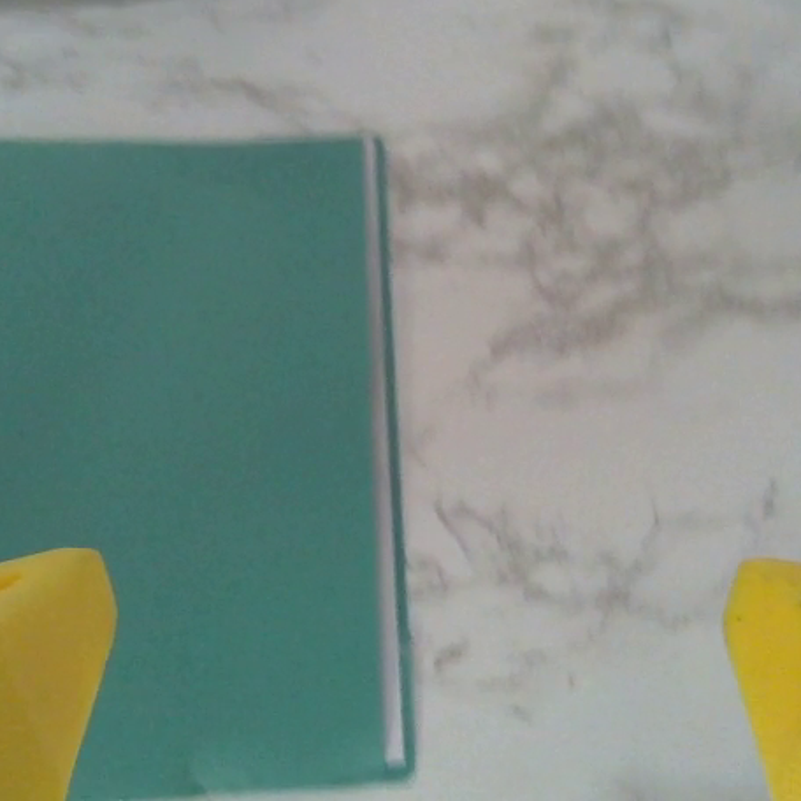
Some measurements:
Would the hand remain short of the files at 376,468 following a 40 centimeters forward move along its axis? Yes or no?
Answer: No
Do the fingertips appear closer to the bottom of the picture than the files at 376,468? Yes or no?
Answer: Yes.
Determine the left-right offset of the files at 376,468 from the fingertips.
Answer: Lining my fingers up with the files at 376,468 takes a sideways move of 0.8 inches left.
